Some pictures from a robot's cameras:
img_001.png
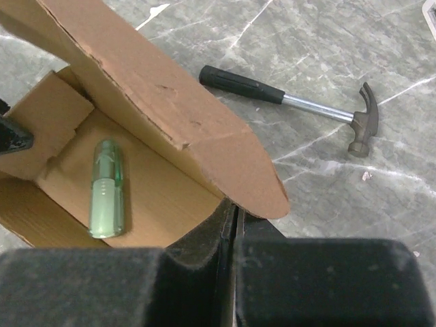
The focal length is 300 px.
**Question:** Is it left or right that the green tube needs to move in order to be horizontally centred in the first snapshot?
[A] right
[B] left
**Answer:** A

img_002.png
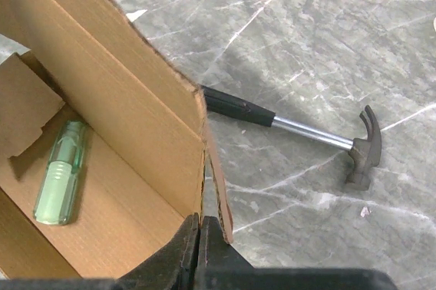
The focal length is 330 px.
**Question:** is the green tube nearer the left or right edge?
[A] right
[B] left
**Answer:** B

